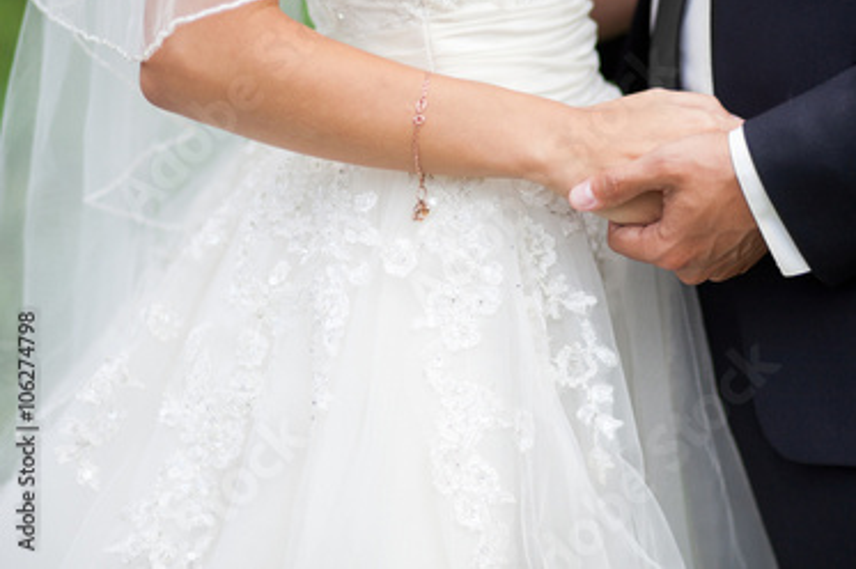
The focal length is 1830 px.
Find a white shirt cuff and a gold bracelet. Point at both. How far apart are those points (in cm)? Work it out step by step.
White shirt cuff: at (765, 209), depth: about 104.2 cm
Gold bracelet: at (414, 147), depth: about 105.4 cm
Difference across the image: about 20.4 cm
Depth difference = 105.4 - 104.2 = 1.2 cm
Straight-line distance = sqrt(difference across the image^2 + depth difference^2) = sqrt(20.4^2 + 1.2^2) = 20.4 cm
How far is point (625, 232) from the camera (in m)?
1.075
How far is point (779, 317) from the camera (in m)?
1.098
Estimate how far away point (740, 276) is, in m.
1.113
